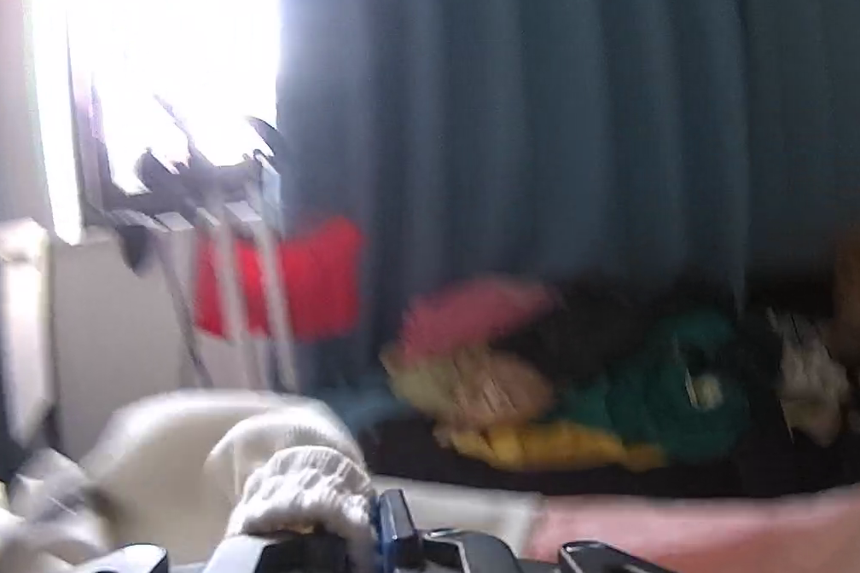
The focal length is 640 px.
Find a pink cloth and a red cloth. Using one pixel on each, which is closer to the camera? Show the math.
Pink cloth: pixel (483, 309), depth ≈ 136.6 cm
Red cloth: pixel (317, 263), depth ≈ 117.7 cm
Depths: 117.7 < 136.6
Answer: red cloth
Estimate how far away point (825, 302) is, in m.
1.373
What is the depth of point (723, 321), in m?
1.186
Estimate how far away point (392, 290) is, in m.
1.472
